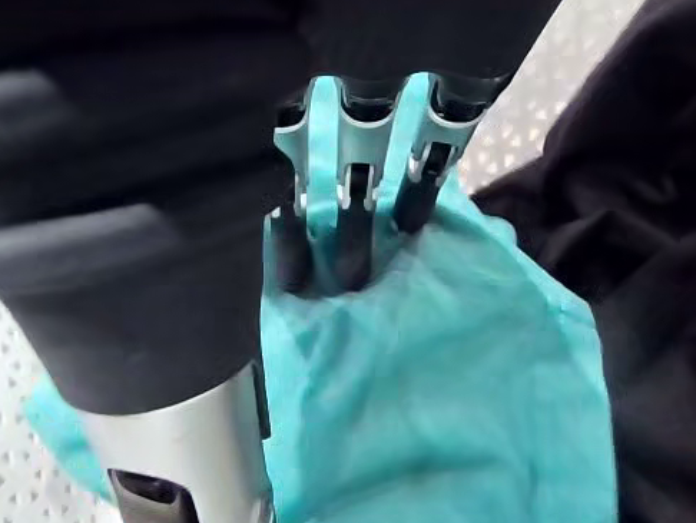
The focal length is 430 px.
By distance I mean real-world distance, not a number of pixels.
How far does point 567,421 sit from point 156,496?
121mm

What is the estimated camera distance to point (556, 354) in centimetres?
15.1

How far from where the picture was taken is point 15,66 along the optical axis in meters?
0.037

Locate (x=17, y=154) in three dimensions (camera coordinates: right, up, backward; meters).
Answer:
(-0.032, 0.011, -0.040)

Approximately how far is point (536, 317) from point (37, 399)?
18.1cm

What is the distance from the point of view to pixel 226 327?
0.058 m

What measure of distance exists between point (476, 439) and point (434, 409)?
0.014 m

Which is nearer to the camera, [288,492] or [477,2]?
[477,2]

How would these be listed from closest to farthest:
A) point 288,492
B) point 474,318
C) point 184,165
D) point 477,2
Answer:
point 184,165 → point 477,2 → point 288,492 → point 474,318

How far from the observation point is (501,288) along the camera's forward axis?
161 mm

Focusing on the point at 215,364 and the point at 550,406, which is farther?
the point at 550,406

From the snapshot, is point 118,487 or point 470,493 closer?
point 118,487

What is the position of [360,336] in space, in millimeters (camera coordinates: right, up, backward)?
(4, -26, -149)

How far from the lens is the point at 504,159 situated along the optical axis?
224mm

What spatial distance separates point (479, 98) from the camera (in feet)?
0.372

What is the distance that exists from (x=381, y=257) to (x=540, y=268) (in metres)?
0.056

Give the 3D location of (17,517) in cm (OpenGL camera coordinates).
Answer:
(-12.3, -9.6, -14.4)

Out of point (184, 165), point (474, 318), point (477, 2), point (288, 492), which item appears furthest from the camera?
point (474, 318)

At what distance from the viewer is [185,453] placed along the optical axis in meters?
0.061

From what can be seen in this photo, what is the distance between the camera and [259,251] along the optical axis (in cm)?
6.0

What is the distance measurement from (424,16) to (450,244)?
10.3 centimetres

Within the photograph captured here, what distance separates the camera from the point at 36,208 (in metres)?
0.043

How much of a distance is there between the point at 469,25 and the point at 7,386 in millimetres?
206
